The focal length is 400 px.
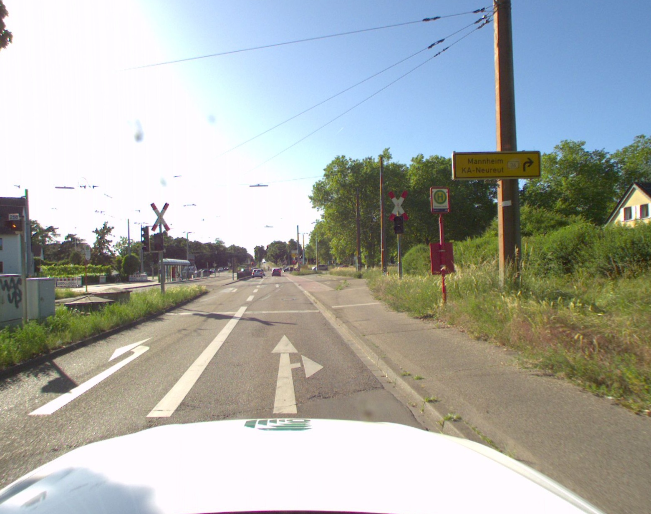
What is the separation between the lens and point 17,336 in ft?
20.9

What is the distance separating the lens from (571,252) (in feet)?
47.2

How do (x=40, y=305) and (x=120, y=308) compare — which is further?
(x=120, y=308)

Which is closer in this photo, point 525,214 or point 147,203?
point 147,203

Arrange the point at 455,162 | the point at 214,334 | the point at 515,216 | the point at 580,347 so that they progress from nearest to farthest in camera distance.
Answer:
the point at 580,347 < the point at 214,334 < the point at 455,162 < the point at 515,216

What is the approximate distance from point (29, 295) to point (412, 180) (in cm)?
5685

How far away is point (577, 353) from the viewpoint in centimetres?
493

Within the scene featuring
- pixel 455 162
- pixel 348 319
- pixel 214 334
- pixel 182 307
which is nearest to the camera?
pixel 214 334

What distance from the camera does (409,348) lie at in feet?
22.1

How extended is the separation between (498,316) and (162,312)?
35.2ft

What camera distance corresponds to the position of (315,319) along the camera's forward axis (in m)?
11.4

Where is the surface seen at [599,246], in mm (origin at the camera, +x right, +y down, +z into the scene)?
(8014, -288, 13277)

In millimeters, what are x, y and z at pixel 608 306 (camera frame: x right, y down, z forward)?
(3594, 640, 5757)

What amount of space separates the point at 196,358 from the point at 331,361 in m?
2.23

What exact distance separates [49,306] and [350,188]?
46.4 m

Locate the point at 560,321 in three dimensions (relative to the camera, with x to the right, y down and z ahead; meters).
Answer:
(2.97, 0.82, 5.64)

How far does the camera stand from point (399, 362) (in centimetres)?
593

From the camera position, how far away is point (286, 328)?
978 centimetres

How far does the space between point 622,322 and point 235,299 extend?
49.5 ft

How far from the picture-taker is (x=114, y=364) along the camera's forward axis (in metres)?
5.99

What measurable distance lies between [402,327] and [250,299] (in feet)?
36.4

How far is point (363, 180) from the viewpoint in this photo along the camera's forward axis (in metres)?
53.9

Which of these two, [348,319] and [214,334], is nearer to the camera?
[214,334]
